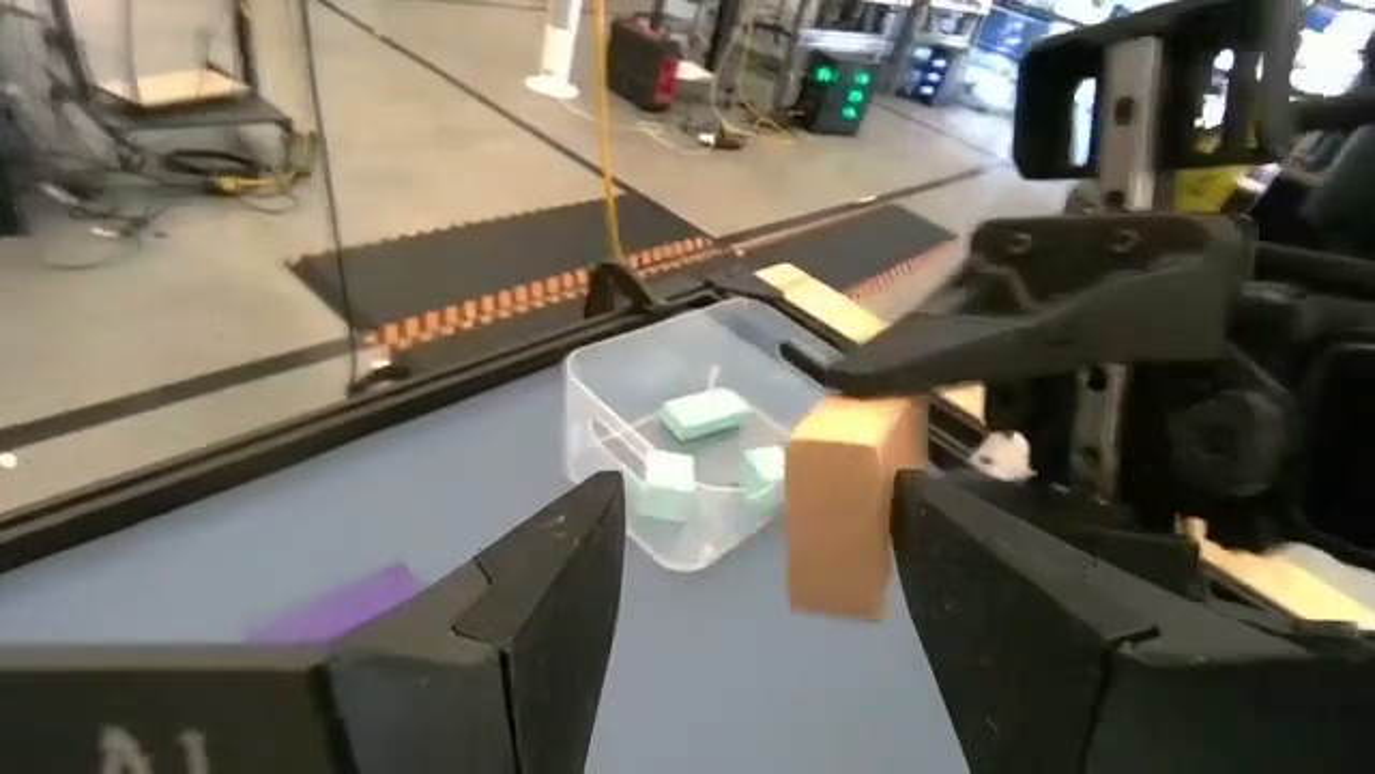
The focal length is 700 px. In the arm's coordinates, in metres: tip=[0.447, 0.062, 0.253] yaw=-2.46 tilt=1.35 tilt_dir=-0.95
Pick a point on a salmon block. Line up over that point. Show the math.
Salmon block: pixel (858, 510)
Going straight down, the gripper lands: below the picture
Gap right in the picture ≈ 0.015 m
Gap up in the picture ≈ 0.001 m
Picture right, in the arm's axes = (cos(yaw), sin(yaw)) = (cos(-2.46), sin(-2.46)) = (-0.777, -0.630)
Picture up, in the arm's axes = (-sin(yaw), cos(yaw)) = (0.630, -0.777)
Move = gap right × picture right + gap up × picture up = 0.015 × (-0.777, -0.630) + 0.001 × (0.630, -0.777) = (-0.011, -0.010) m
Target = tip + move = (0.447, 0.062) + (-0.011, -0.010) = (0.436, 0.052) m
Distance to move = √((-0.011)² + (-0.010)²) = 0.015 m
Already lined up (within 0.02 m)? 0.015 < 0.02, so yes
